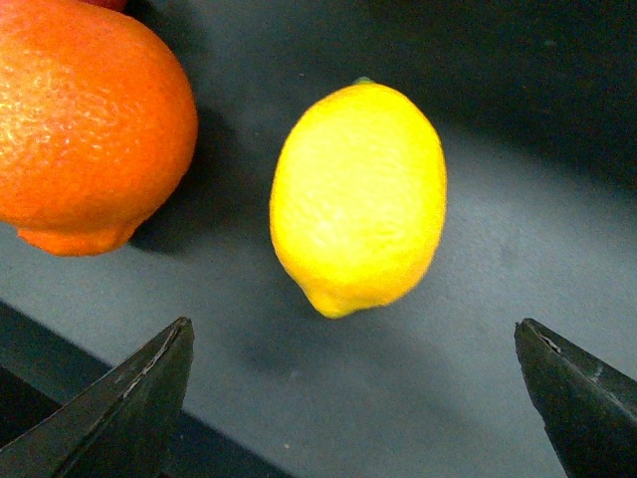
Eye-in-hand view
Where in the image do you see the bright yellow lemon, and how far from the camera (in m)? (357, 194), 0.109 meters
Where in the image do you see the orange, and how far from the camera (in m)? (86, 119), 0.113 meters
Quick one: depth of point (299, 419) in m? about 0.159 meters
